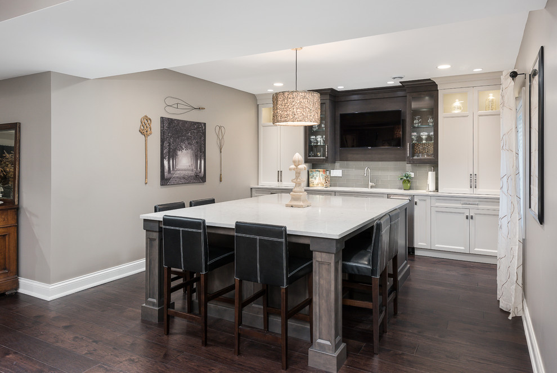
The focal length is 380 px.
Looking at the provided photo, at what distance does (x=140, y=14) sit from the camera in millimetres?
2312

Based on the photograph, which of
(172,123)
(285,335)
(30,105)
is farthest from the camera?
(172,123)

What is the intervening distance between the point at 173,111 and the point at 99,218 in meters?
1.66

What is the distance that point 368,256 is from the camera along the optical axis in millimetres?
2684

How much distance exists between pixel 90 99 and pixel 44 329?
2258mm

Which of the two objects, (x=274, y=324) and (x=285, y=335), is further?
(x=274, y=324)

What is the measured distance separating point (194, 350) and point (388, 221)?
5.43 feet

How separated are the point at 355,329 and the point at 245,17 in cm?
240

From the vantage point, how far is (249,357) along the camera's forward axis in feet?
8.34

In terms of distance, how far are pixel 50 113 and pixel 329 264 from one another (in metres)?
3.02

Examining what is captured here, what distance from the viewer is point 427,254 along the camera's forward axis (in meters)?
5.38

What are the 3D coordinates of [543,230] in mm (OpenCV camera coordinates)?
(1528, 251, 2180)

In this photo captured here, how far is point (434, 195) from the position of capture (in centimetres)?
523

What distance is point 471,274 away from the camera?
4.48 meters

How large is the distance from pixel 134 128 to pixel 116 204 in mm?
913

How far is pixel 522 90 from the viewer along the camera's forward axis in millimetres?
3127

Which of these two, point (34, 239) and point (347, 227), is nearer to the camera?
point (347, 227)

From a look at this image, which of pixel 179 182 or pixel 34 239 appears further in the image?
pixel 179 182

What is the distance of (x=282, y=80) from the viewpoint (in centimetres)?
547

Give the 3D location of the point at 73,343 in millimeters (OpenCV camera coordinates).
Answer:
(-1472, 1128, 2725)

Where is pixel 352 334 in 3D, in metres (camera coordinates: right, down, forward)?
(0.56, 1.13, 2.87)

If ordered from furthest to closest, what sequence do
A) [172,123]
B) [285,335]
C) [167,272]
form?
[172,123] → [167,272] → [285,335]

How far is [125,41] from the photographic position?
280 centimetres
